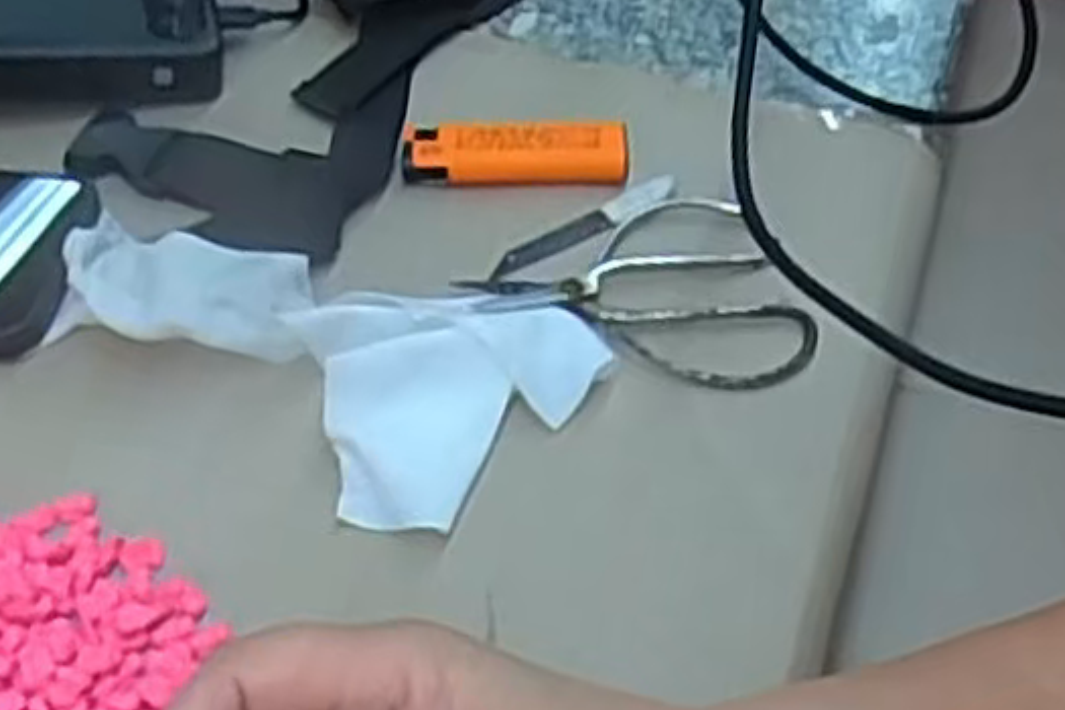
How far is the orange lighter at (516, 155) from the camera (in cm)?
50.6
